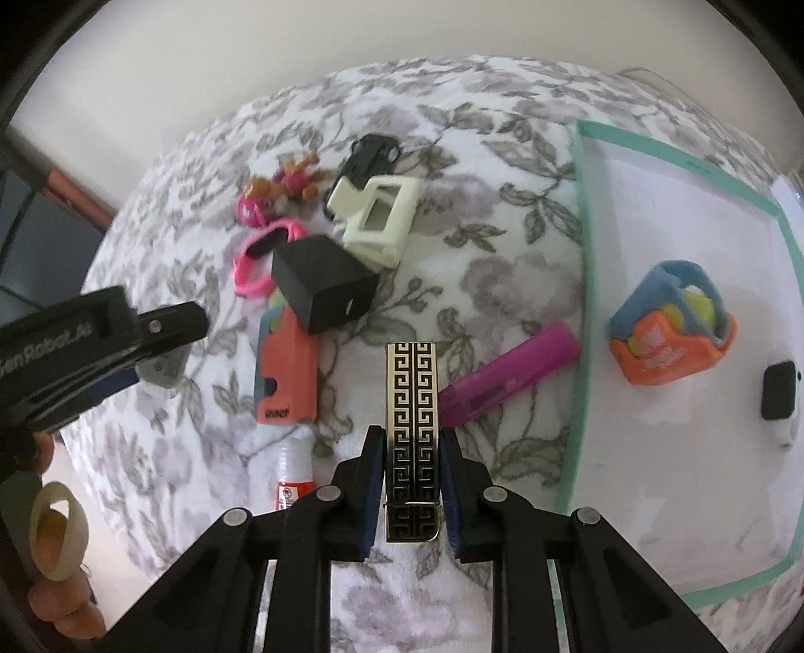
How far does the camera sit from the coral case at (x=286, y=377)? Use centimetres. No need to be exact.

16 centimetres

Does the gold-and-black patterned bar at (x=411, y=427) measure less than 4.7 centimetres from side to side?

yes

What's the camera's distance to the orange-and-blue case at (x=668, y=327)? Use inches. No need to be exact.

3 inches

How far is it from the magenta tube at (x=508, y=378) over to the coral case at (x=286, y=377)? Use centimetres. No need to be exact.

11 centimetres

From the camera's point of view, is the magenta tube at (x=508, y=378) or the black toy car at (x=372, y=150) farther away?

the black toy car

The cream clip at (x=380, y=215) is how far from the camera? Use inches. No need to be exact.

7 inches

